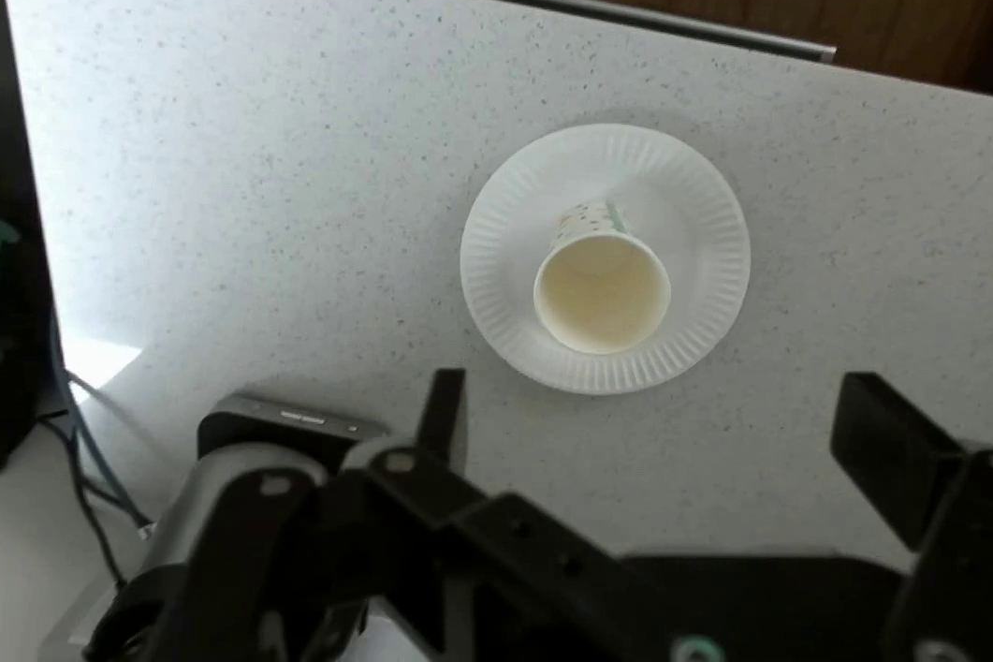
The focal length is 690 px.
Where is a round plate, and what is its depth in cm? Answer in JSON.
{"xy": [614, 162], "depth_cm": 50.7}
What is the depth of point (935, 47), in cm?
128.0
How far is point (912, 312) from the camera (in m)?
0.555
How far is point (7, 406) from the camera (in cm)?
111.0
